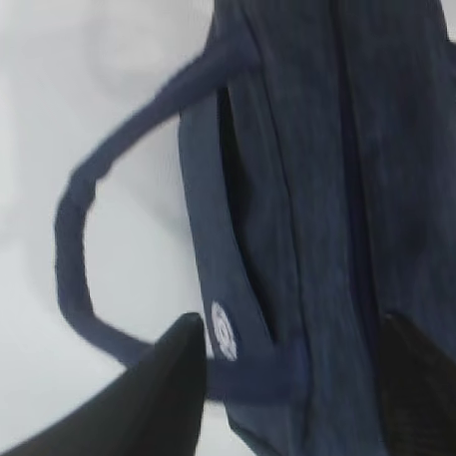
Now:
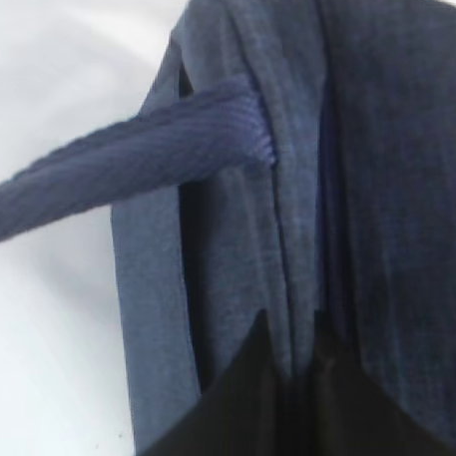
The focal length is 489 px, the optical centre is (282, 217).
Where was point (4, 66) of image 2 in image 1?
[132, 29]
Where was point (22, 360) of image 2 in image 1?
[120, 239]
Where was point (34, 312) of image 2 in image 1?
[132, 207]
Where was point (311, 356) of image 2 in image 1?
on the gripper
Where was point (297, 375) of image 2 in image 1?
on the gripper
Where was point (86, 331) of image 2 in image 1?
[165, 226]
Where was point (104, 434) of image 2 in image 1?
[169, 301]
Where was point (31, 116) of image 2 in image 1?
[146, 67]
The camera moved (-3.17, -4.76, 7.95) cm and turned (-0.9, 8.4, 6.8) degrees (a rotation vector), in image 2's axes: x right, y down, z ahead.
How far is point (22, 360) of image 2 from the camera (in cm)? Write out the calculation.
In image 1: (120, 239)
Lens distortion: small
Corrected for the turn = (120, 239) rotated by (0.9, -8.4, -6.8) degrees = (40, 257)
Disparity in y = 257 - 360 = -103 px
Pixels from centre = 257 - 217 = 40 px
Depth = (focal length * move down - pixels from centre * move ahead) / disparity = (489 * (-4.76) - 40 * 7.95) / (-103) = (-2327.64 - 318) / (-103) = -2645.64 / (-103) = 25.7 cm
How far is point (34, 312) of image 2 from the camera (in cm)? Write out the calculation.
In image 1: (132, 207)
Lens distortion: small
Corrected for the turn = (132, 207) rotated by (0.9, -8.4, -6.8) degrees = (49, 222)
Disparity in y = 222 - 312 = -90 px
Pixels from centre = 222 - 217 = 5 px
Depth = (focal length * move down - pixels from centre * move ahead) / disparity = (489 * (-4.76) - 5 * 7.95) / (-90) = (-2327.64 - 39.75) / (-90) = -2367.39 / (-90) = 26.3 cm
